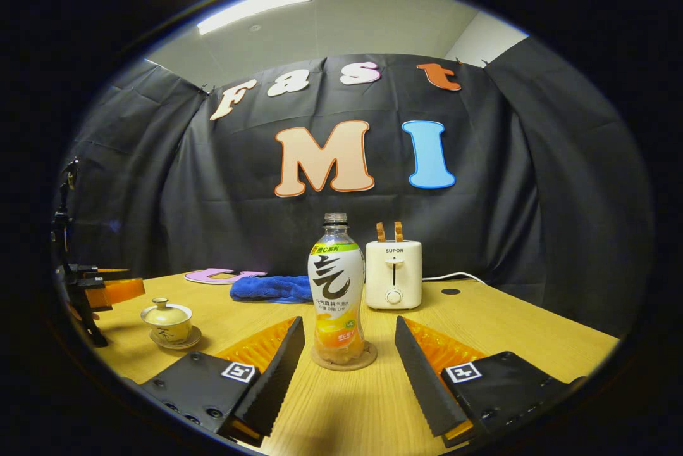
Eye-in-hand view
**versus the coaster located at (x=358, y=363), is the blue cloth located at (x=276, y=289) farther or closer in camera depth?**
farther

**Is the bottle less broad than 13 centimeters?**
yep

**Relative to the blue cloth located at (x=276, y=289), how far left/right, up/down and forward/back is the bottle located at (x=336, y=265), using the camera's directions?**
18 centimeters to the right, then 12 centimeters up, then 27 centimeters back

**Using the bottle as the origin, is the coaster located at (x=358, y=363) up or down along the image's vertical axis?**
down

